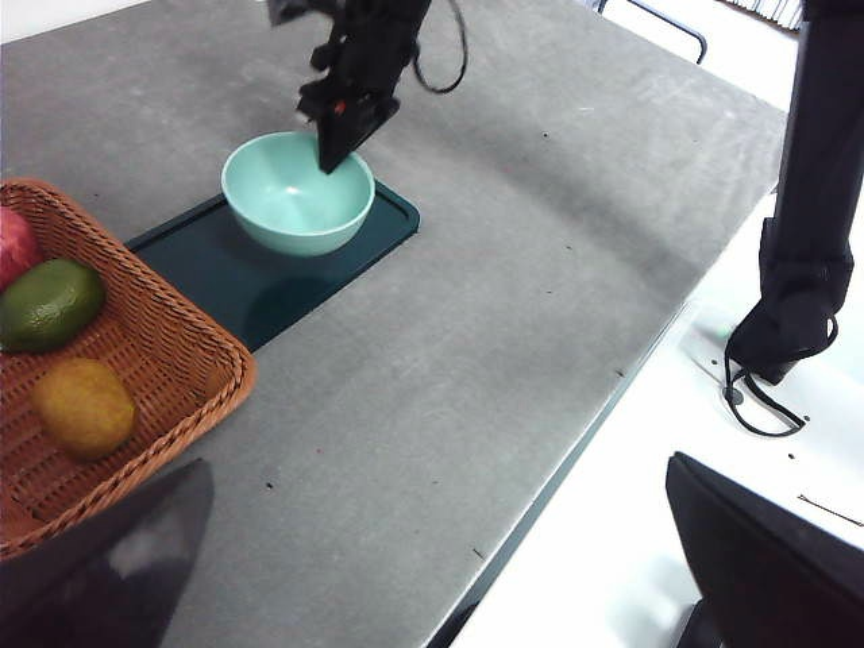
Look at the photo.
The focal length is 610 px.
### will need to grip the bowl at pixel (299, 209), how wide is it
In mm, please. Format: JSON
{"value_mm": 127}

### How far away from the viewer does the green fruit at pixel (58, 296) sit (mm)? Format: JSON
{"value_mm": 447}

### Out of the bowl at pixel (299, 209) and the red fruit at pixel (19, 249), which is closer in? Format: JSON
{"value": "red fruit"}

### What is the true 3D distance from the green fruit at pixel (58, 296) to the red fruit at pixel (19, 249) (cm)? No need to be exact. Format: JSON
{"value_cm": 5}

